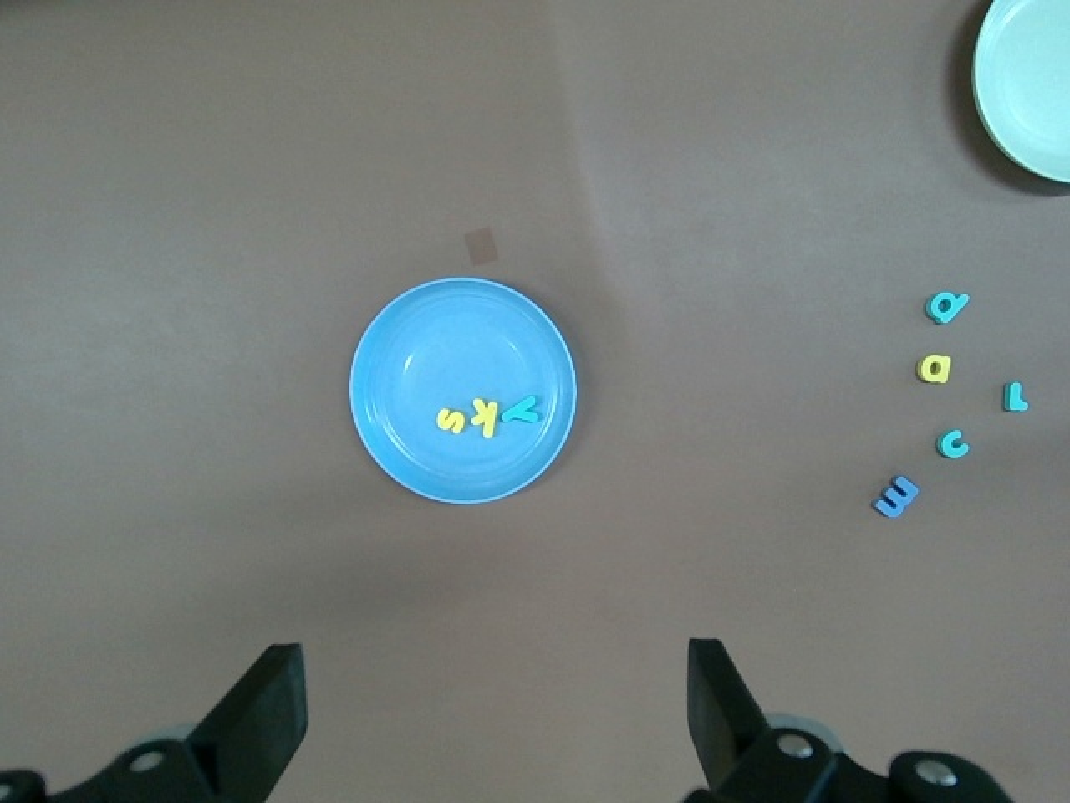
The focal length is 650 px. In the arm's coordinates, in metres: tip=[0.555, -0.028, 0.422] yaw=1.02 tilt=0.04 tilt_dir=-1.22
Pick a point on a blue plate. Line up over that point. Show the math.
Blue plate: at (462, 380)
Going straight down, the gripper lands at: (541, 421)
Error right in the image ≈ -0.071 m
Error up in the image ≈ 0.037 m
Image right, in the arm's axes = (cos(yaw), sin(yaw)) = (cos(1.02), sin(1.02)) = (0.523, 0.852)
Image up, in the arm's axes = (-sin(yaw), cos(yaw)) = (-0.852, 0.523)
Move = error right × image right + error up × image up = -0.071 × (0.523, 0.852) + 0.037 × (-0.852, 0.523) = (-0.069, -0.041) m
Goal = tip + move = (0.555, -0.028) + (-0.069, -0.041) = (0.486, -0.069) m
Distance to move = √((-0.069)² + (-0.041)²) = 0.080 m
Lined up already (within 0.02 m)? 0.080 ≥ 0.02, so no
